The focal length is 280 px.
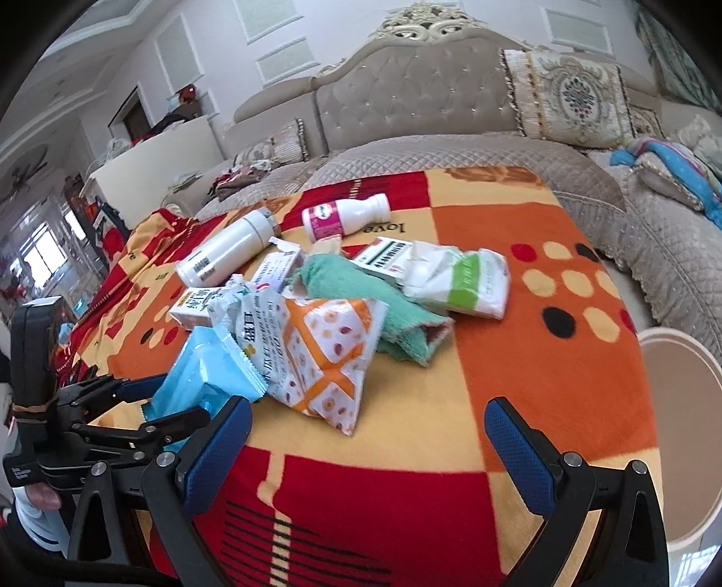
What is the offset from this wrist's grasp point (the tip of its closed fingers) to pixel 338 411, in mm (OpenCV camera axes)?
(-16, 17, 30)

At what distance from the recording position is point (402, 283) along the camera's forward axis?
0.192 metres

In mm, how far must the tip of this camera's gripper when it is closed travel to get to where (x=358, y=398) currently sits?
39

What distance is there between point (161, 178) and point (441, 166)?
176.1cm

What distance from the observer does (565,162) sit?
0.696m

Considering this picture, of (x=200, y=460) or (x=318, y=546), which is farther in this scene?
(x=318, y=546)

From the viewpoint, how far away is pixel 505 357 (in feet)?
0.580

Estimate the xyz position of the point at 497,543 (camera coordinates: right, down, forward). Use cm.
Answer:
(7.0, 11.7, 9.8)

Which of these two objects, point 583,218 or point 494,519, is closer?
point 494,519

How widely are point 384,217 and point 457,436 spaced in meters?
0.281

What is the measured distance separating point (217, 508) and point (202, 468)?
0.133 m

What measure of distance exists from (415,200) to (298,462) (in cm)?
37.3

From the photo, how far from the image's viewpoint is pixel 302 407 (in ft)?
0.566

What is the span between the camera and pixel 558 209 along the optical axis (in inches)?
11.37

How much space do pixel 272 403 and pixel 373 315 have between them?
4.57 inches

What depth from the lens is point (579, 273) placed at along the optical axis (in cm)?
20.5

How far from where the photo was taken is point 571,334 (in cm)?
16.9

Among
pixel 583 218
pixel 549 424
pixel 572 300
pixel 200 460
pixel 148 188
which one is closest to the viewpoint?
pixel 200 460

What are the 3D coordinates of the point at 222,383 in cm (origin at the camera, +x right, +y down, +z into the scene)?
(-9.2, 4.1, 16.3)

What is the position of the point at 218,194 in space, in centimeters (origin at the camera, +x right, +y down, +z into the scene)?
(-80.9, -70.6, 128.9)

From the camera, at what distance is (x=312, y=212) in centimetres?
33.0

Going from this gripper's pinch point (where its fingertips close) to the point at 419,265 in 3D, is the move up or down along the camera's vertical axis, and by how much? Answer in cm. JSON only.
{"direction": "up", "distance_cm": 7.4}

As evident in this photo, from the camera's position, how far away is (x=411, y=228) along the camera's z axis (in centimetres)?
32.8

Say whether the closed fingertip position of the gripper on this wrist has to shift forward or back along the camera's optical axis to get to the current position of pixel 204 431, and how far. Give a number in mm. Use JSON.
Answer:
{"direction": "back", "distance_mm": 47}

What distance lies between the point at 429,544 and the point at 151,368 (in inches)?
14.29

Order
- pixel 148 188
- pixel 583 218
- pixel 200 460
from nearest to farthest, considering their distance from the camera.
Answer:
pixel 200 460 < pixel 583 218 < pixel 148 188

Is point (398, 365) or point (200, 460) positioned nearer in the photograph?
point (200, 460)
